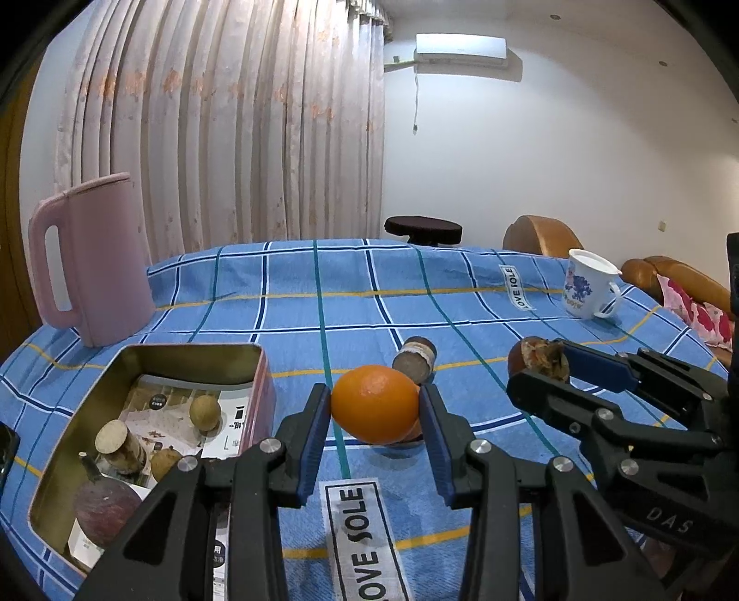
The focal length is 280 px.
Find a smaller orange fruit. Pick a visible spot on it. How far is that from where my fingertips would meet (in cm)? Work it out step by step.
Where the fingertips would meet: pixel (371, 393), depth ~ 13.1 cm
Smaller orange fruit: pixel (373, 399), depth ~ 11.1 cm
Forward = object depth - fingertip depth = 11.1 - 13.1 = -2.0 cm
Right of the fingertips ~ 0.1 cm
Down from the fingertips ~ -0.2 cm
Distance = sqrt(forward**2 + right**2 + down**2) = sqrt((-2.0)**2 + 0.1**2 + (-0.2)**2) = 2.0 cm
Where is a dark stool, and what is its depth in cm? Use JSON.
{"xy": [424, 230], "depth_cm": 197.9}
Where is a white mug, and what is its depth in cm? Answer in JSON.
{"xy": [591, 289], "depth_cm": 35.1}
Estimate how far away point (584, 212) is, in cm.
189.8
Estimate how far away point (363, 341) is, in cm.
29.9
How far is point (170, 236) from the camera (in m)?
0.81
